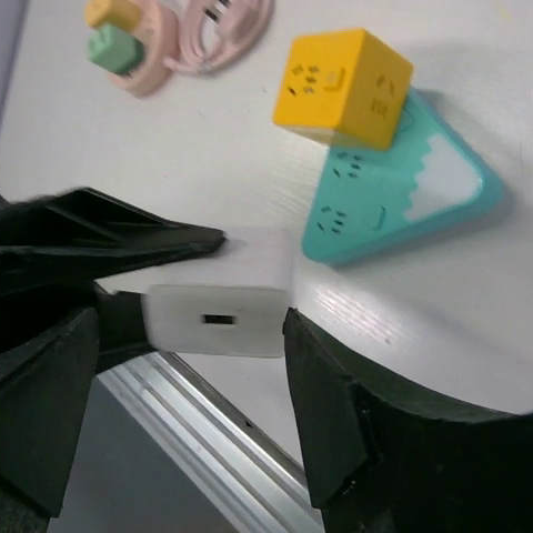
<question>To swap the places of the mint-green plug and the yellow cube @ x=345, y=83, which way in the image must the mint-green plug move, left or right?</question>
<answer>Right</answer>
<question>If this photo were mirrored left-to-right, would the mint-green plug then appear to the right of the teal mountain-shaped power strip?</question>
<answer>Yes</answer>
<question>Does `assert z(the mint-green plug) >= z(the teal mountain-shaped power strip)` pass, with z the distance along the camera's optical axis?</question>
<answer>Yes</answer>
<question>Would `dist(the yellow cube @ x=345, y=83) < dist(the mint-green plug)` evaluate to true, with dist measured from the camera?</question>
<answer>Yes</answer>
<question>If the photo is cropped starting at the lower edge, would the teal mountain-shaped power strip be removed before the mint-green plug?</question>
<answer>Yes</answer>
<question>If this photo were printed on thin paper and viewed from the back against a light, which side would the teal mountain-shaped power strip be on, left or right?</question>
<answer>Left</answer>
